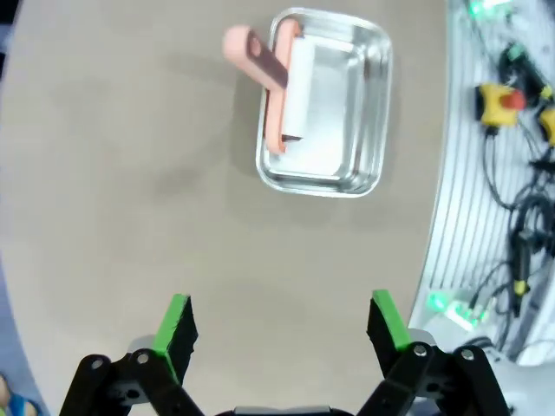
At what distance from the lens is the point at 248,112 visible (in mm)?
332

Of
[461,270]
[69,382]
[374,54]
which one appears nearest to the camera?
[374,54]

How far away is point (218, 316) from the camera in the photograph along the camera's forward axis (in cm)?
37.8

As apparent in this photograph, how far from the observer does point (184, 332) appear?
121mm

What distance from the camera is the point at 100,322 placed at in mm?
358

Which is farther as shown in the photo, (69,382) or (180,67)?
(69,382)

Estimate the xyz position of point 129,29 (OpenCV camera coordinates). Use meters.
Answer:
(-0.170, -0.211, 0.292)

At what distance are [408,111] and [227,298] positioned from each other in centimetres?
32.3

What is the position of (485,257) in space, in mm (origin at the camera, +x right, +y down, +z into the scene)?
(459, 99, 586)

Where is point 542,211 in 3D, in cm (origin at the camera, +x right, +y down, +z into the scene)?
(65.1, -0.2, 57.6)

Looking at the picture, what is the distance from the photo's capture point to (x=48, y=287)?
0.337 metres

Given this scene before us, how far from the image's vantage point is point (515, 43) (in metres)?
0.456

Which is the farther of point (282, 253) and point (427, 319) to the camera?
point (427, 319)

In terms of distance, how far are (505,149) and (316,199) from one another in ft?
1.623

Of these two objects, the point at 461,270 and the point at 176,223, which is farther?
the point at 461,270

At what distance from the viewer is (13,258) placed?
32.2 centimetres

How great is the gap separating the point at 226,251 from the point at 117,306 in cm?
16.4

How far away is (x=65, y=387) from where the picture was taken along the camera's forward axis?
14.71 inches

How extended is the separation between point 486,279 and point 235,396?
537mm

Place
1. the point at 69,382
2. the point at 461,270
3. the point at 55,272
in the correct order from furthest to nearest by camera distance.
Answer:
the point at 461,270, the point at 69,382, the point at 55,272

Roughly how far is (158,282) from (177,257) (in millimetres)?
42

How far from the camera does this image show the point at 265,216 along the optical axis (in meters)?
0.358

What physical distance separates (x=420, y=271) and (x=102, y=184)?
0.424 metres
